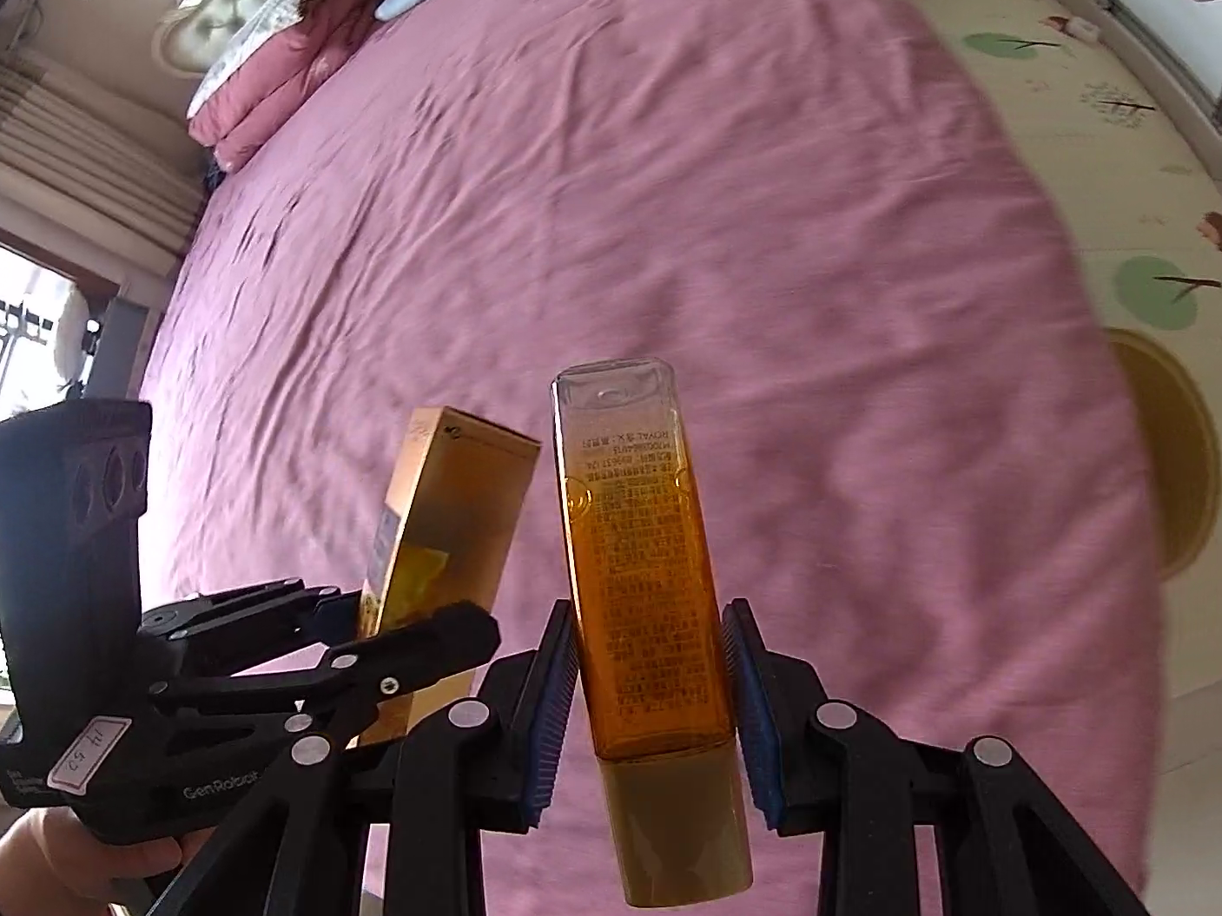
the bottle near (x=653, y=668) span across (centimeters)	3.0
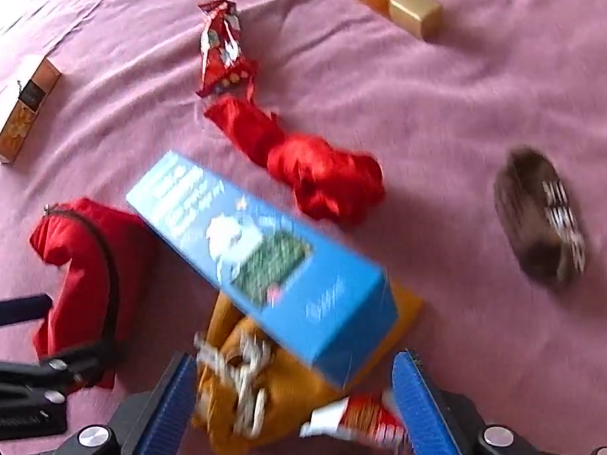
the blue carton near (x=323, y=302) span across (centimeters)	4.5
